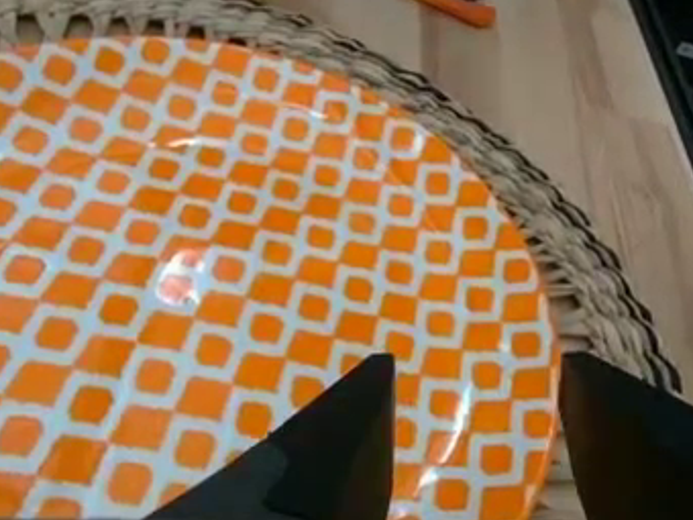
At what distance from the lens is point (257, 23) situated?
0.304m

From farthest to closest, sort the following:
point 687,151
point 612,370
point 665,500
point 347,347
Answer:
point 687,151 > point 347,347 > point 612,370 > point 665,500

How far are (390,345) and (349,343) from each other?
13mm

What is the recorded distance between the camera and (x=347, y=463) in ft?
0.222

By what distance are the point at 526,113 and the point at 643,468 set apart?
0.267 meters

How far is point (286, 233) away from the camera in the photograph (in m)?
0.224

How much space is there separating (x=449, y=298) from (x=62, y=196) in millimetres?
126

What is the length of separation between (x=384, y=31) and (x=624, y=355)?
19.9 cm

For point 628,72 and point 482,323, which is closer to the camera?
point 482,323

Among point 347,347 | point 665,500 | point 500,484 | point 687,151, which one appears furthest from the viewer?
point 687,151

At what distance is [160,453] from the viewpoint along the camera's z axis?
173 mm

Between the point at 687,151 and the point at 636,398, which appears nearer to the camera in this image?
the point at 636,398

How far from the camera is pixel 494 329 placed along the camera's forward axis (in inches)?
8.25

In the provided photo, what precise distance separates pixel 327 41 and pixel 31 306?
7.08 inches

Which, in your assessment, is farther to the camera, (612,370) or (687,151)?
(687,151)

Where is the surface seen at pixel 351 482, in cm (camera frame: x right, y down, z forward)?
(0.1, 2.3, 6.9)

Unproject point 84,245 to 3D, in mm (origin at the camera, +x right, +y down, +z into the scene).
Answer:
(-77, -4, 205)

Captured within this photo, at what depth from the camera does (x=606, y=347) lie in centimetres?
23.1

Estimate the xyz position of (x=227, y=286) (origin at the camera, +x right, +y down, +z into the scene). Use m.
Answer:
(-0.036, 0.008, 0.207)

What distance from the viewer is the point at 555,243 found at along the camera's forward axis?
25.7 centimetres

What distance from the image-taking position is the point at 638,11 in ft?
1.347

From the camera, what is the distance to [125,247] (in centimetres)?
20.8
